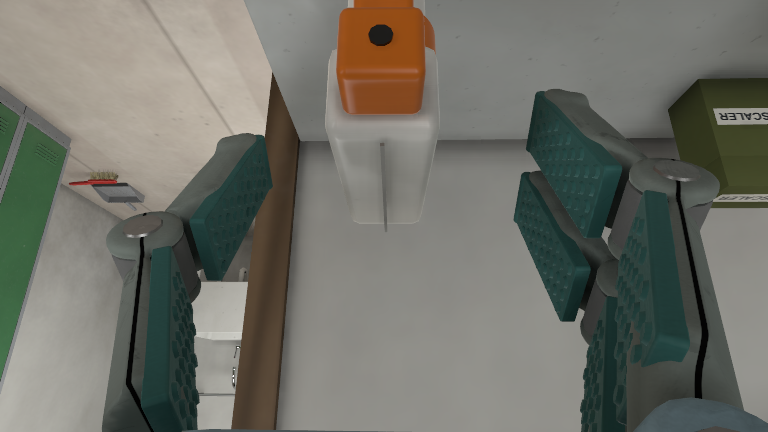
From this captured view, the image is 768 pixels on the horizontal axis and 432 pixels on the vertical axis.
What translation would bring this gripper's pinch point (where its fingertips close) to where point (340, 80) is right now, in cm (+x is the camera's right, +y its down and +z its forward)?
(-1.1, -1.4, -5.0)

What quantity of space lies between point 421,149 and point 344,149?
0.055 ft

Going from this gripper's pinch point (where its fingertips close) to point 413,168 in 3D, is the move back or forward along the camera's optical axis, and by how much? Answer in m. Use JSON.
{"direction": "back", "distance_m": 0.024}

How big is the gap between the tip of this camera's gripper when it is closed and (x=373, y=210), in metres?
0.013

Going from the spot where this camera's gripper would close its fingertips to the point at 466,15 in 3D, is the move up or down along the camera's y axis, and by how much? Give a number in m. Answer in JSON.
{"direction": "up", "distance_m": 0.174}

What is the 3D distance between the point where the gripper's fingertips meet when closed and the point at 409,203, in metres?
0.008

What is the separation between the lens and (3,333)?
1.888m

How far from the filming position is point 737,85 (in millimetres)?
487

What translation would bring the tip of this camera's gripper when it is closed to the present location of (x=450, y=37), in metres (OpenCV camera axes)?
(0.062, -0.164, 0.307)

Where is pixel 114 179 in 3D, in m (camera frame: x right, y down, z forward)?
(-1.599, -0.217, 2.651)

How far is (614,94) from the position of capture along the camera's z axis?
20.48 inches

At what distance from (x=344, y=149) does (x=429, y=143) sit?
18 mm

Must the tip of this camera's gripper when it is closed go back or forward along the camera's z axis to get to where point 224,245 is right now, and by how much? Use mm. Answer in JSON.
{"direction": "back", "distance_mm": 21}

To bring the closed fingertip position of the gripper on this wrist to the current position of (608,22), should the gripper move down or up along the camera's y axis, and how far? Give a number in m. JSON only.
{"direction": "up", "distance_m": 0.170}

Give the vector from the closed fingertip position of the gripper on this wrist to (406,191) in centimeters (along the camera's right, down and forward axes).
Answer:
(0.3, 0.4, -0.9)

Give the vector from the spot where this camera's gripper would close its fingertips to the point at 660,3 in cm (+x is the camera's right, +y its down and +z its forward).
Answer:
(24.2, -17.8, 26.6)

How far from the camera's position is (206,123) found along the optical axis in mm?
2152

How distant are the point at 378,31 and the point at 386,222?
73 mm

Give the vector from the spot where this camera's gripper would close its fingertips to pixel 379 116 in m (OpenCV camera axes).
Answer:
(-0.004, -0.010, -0.040)

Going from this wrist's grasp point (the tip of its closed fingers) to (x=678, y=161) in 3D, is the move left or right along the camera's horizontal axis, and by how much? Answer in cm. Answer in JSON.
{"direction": "right", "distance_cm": 5.4}
